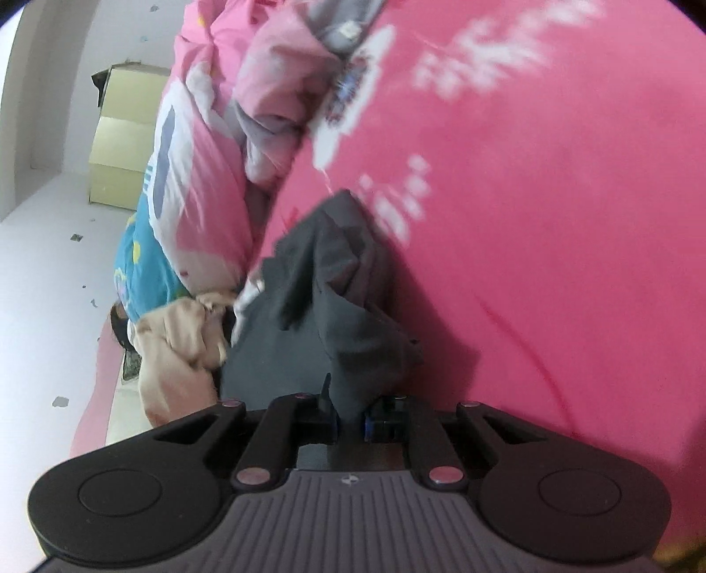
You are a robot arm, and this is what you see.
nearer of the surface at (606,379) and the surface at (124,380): The surface at (606,379)
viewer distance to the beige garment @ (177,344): 24.3 inches
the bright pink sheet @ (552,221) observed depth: 4.1 inches
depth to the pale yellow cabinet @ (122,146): 62.5 inches
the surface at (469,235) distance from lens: 5.8 inches
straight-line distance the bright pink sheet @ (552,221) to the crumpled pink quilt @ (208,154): 24.5 inches
